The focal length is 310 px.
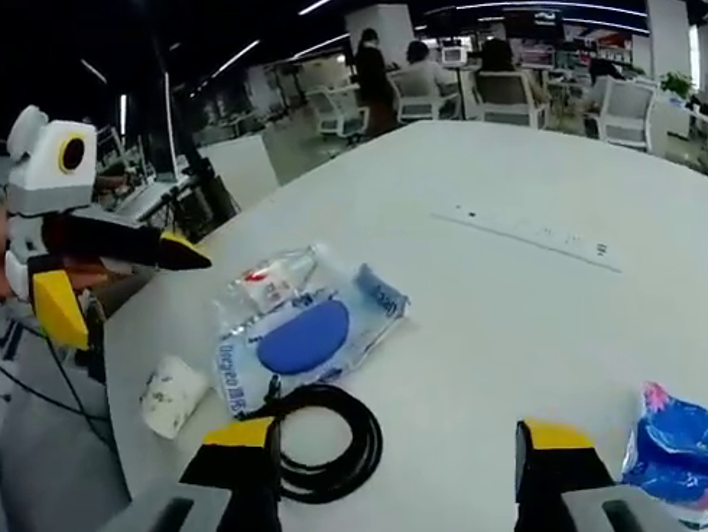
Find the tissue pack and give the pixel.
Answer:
(685, 454)

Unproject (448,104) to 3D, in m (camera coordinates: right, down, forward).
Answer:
(0.889, -1.626, 2.636)

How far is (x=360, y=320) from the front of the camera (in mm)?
310

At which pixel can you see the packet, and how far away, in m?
(299, 334), 0.315 m

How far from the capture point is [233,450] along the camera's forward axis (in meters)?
0.078

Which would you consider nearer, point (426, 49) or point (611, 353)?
point (611, 353)

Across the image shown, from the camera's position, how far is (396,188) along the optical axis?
567mm

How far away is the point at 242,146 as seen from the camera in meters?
1.923

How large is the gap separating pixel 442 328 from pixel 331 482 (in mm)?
175

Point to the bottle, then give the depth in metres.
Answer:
[263,282], 0.344 metres

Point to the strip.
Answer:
(532, 234)

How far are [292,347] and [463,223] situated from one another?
288mm

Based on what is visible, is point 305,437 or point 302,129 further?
point 302,129

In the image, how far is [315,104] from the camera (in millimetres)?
3053

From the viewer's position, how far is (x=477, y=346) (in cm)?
25.5

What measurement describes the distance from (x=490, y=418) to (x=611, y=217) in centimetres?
37.6

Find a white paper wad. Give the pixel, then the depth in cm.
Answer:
[177, 391], 25.0 cm

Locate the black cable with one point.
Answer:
(321, 445)

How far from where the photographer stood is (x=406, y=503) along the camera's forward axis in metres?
0.165

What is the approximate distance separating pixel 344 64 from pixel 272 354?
5.972 metres

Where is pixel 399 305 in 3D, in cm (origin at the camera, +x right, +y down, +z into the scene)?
(4.3, 3.7, 28.4)

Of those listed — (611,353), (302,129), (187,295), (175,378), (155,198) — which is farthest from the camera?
(302,129)

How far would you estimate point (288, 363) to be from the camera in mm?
289
